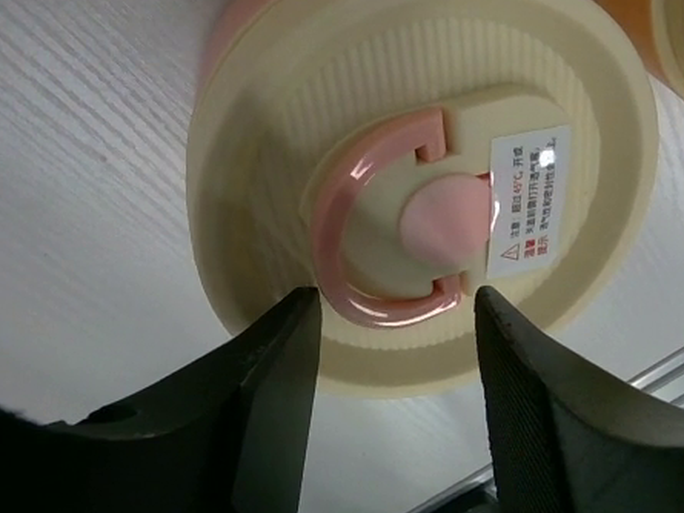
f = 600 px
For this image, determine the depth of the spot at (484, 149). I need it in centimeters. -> The depth is 13.5 cm.
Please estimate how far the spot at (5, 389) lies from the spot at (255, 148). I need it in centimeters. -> Looks like 17.4 cm.
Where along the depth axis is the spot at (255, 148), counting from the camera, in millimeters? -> 129 mm.
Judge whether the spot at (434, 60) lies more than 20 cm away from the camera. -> no
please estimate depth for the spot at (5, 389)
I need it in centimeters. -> 24.1 cm from the camera.
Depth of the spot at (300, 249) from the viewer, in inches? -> About 5.8 in.
